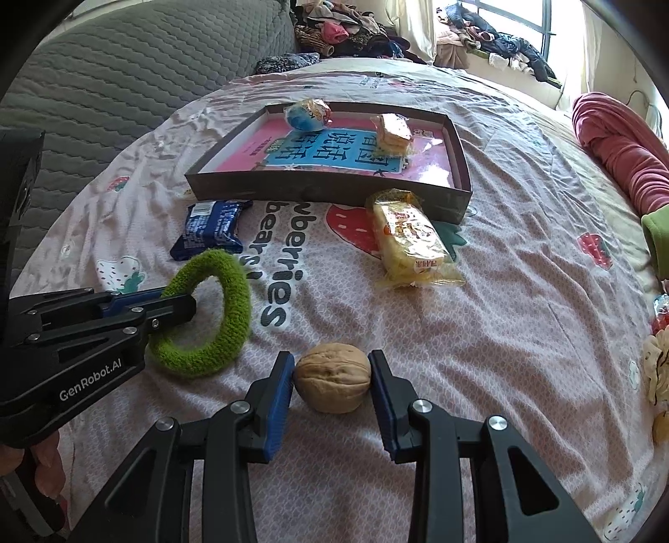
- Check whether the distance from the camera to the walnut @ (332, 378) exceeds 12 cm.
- no
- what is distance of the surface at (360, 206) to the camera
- around 22.6 cm
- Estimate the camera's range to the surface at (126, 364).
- around 7.6 cm
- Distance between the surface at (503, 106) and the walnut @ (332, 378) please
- around 77.6 cm
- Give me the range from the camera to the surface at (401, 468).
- around 10.1 cm
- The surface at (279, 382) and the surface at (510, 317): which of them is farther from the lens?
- the surface at (510, 317)
